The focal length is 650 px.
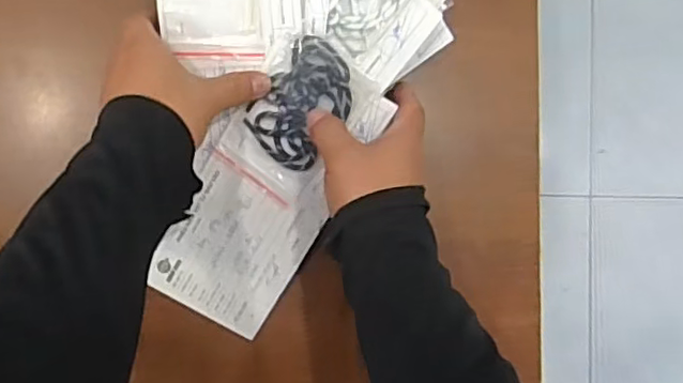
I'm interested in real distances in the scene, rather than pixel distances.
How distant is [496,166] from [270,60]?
199 millimetres

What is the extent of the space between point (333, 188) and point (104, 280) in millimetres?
149

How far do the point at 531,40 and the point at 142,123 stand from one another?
324 mm

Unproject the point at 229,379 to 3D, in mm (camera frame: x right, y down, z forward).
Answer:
(-86, 145, 499)

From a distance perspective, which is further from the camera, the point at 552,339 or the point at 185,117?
the point at 552,339

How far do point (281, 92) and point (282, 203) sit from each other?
8.2cm

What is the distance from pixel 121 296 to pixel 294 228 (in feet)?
0.56

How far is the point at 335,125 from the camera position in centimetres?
42.8

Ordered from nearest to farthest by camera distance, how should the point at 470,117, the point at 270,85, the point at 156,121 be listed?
the point at 156,121, the point at 270,85, the point at 470,117

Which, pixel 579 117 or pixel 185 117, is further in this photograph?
pixel 579 117

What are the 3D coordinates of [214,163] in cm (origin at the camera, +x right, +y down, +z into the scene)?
(-9.3, -2.1, 47.4)

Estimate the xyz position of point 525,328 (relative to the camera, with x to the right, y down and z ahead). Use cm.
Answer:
(15.0, 11.2, 52.8)

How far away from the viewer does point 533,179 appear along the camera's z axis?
1.731ft

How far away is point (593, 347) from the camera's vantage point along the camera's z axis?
1.34 m

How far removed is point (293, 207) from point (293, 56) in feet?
0.36

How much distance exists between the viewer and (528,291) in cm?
52.9

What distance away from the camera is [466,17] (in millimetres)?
524

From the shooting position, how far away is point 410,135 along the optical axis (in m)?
0.43

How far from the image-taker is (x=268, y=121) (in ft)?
1.53

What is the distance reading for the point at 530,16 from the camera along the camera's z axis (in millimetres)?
534

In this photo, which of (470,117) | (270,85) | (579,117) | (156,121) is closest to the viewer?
(156,121)

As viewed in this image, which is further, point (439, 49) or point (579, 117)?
point (579, 117)

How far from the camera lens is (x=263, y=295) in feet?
1.62
